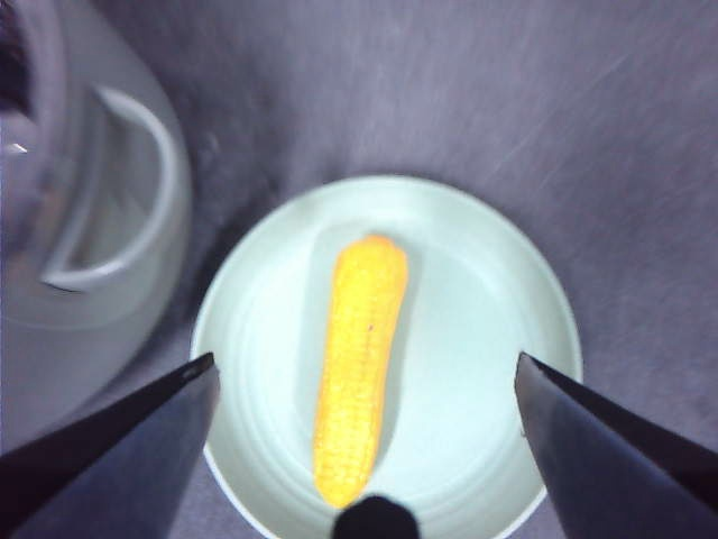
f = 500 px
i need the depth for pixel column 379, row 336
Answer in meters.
0.25
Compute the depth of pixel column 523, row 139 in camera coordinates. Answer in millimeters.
310
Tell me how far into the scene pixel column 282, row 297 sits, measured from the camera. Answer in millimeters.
290
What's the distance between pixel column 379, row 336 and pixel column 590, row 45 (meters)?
0.23
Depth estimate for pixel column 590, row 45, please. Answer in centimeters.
32
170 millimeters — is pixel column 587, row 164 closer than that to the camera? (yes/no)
No
